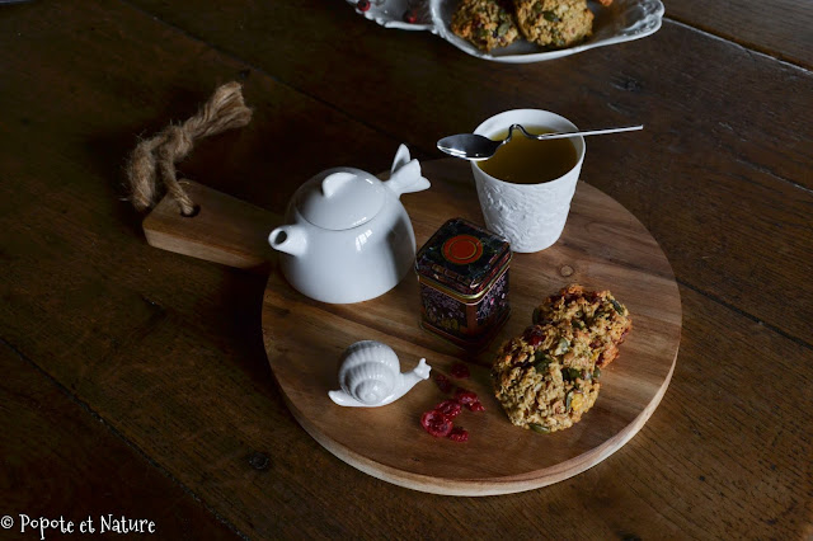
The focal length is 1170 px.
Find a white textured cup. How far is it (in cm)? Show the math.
Pixel: (527, 201)
Opposite edges: (525, 252), (530, 109)
Size in the image = √((530 − 525)² + (252 − 109)²) = 143 px
True size ≈ 9.2 cm
Distance = focal length × true size ÷ size in the image = 1170 × 9.2 ÷ 143 = 75.3 cm
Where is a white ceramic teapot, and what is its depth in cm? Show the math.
Pixel: (349, 233)
Opposite edges: (291, 285), (419, 166)
Size in the image = √((419 − 291)² + (285 − 166)²) = 175 px
True size ≈ 11.0 cm
Distance = focal length × true size ÷ size in the image = 1170 × 11.0 ÷ 175 = 73.5 cm
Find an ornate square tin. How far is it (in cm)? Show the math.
Pixel: (464, 283)
Opposite edges: (460, 219), (466, 348)
Size in the image = √((466 − 460)² + (348 − 219)²) = 129 px
True size ≈ 7.9 cm
Distance = focal length × true size ÷ size in the image = 1170 × 7.9 ÷ 129 = 71.7 cm
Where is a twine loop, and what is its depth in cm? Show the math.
Pixel: (181, 146)
Opposite edges: (130, 200), (241, 88)
Size in the image = √((241 − 130)² + (200 − 88)²) = 158 px
True size ≈ 11.9 cm
Distance = focal length × true size ÷ size in the image = 1170 × 11.9 ÷ 158 = 88.1 cm
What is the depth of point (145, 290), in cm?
81.9
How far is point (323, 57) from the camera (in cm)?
98.7
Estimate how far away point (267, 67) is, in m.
0.983
